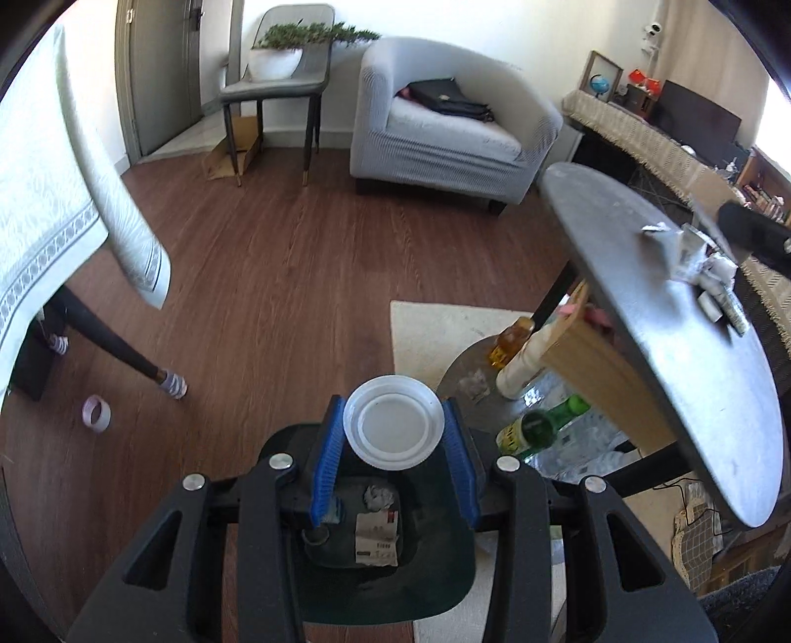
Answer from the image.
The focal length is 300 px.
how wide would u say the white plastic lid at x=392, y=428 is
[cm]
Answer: 3.9 cm
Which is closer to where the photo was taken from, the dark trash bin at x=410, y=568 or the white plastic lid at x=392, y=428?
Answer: the white plastic lid
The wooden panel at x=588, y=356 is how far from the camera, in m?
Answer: 0.265 m
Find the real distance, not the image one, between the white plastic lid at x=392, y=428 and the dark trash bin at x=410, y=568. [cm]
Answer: 48.1 cm
